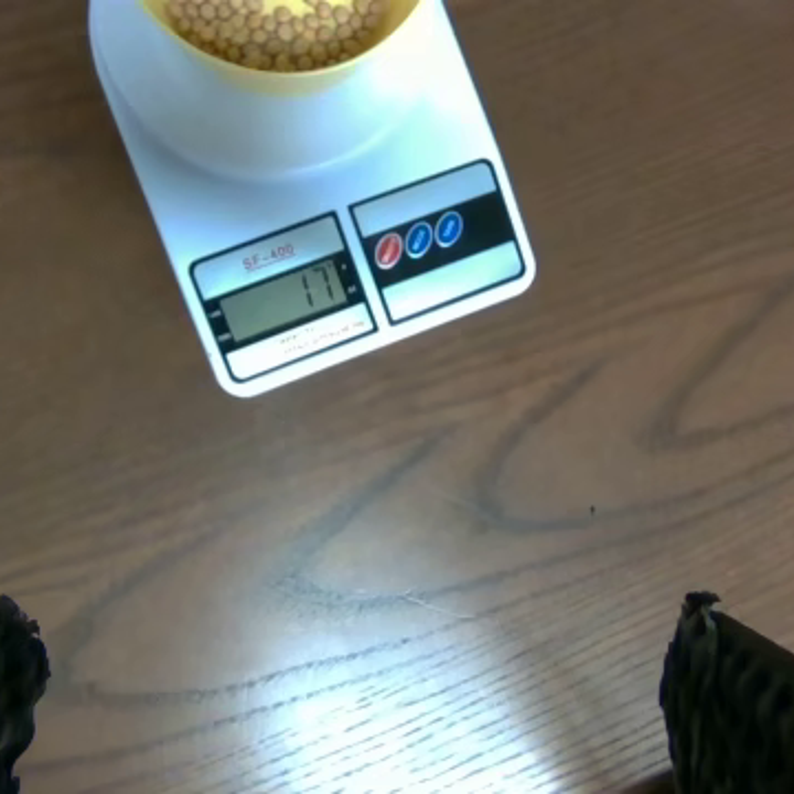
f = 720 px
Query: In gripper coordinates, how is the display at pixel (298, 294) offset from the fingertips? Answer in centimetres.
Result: 2.6 centimetres to the left, 2.4 centimetres down and 22.8 centimetres forward
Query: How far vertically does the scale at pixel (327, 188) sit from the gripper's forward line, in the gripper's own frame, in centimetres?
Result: 1.7 centimetres up
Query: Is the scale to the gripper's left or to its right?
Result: Left
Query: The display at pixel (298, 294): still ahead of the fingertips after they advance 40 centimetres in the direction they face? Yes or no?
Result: No
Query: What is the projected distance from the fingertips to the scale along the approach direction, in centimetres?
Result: 24.5 centimetres
